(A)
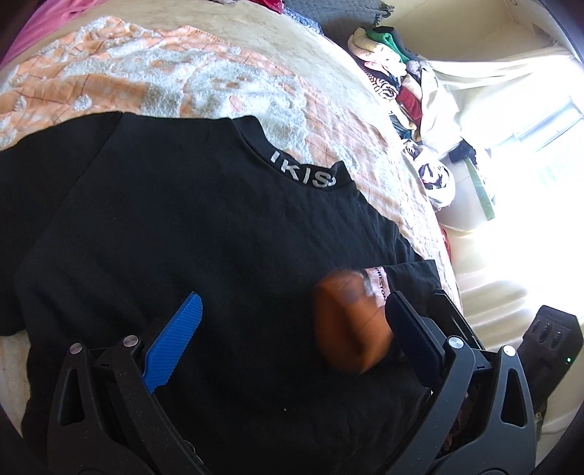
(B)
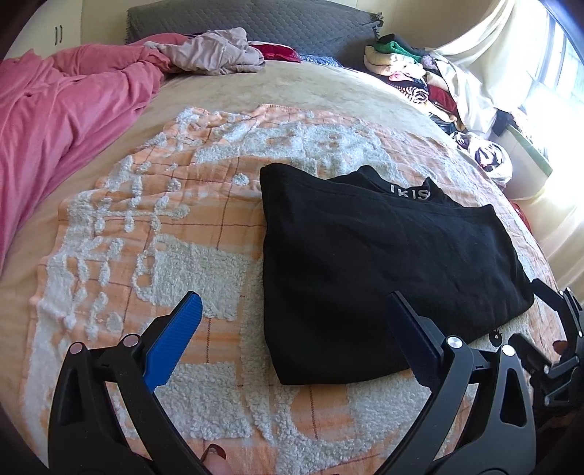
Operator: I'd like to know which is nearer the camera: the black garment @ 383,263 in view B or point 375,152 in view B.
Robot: The black garment @ 383,263 in view B
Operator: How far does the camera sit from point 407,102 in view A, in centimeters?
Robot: ~125.6 cm
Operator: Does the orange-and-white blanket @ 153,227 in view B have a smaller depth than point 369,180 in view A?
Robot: Yes
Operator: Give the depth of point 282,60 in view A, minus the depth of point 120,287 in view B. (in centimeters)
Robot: 25.3 cm
